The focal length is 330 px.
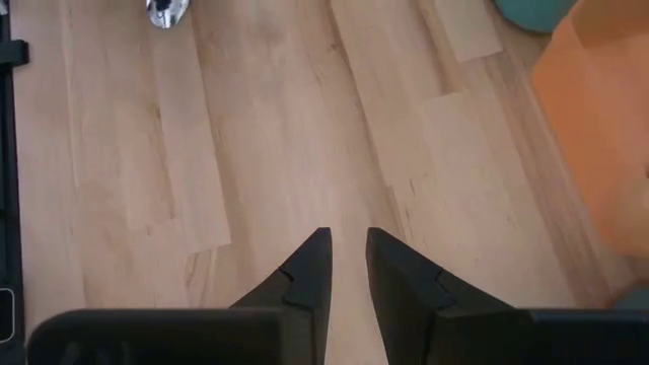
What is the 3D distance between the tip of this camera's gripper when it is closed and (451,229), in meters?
0.182

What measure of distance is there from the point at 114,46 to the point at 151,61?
48 millimetres

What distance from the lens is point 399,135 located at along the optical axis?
28.4 cm

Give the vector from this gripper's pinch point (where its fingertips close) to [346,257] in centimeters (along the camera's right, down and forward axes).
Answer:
(1.0, 4.1, 15.9)

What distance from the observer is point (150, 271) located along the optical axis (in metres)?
0.283

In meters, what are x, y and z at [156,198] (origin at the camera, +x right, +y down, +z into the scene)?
(-0.149, 0.013, 0.296)

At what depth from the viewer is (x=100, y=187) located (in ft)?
0.997

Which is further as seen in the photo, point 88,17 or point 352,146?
point 88,17

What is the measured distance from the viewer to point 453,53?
293 millimetres

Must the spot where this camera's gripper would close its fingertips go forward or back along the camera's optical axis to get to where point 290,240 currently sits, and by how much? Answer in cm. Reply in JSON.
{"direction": "forward", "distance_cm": 16.7}

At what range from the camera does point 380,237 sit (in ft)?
0.317

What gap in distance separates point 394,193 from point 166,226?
201 millimetres

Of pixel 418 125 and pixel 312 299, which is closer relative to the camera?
pixel 312 299

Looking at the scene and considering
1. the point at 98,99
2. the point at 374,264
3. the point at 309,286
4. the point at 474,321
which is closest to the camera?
the point at 474,321

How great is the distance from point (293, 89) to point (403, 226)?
15.6 centimetres

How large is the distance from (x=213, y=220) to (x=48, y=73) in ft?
0.793

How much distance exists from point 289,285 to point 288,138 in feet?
0.776

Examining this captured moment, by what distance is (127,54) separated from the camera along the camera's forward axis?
1.080ft

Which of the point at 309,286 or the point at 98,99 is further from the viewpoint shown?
the point at 98,99

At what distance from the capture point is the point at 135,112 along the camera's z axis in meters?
0.315

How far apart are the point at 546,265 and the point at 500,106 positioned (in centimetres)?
13.3

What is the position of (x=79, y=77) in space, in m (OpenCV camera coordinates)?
(-0.245, -0.108, 0.330)

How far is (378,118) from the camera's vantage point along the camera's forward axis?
0.289m

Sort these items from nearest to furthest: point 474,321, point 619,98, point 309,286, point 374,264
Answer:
1. point 474,321
2. point 309,286
3. point 374,264
4. point 619,98

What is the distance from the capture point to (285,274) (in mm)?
71

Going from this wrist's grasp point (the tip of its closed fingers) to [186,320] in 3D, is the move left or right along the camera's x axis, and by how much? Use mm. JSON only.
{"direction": "left", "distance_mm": 25}

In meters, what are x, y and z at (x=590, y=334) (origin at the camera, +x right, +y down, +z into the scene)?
(0.029, 0.016, 0.036)
